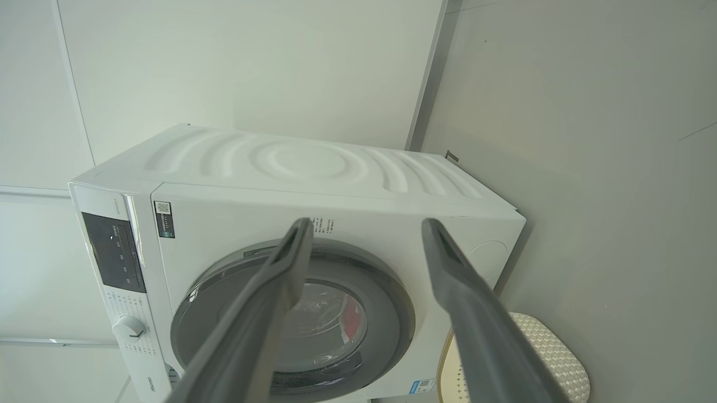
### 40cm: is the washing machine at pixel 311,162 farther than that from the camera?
Yes.

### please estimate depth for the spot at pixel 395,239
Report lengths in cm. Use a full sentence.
Seen from the camera, the spot at pixel 395,239 lies at a depth of 49cm.

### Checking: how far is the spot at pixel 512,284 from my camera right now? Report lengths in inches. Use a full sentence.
The spot at pixel 512,284 lies at roughly 22in from the camera.

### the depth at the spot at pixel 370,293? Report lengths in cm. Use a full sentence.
The spot at pixel 370,293 has a depth from the camera of 49cm.

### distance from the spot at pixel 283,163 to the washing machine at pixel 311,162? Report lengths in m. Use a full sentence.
The 3D distance between the spot at pixel 283,163 and the washing machine at pixel 311,162 comes to 0.06m.

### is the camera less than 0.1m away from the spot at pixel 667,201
No.

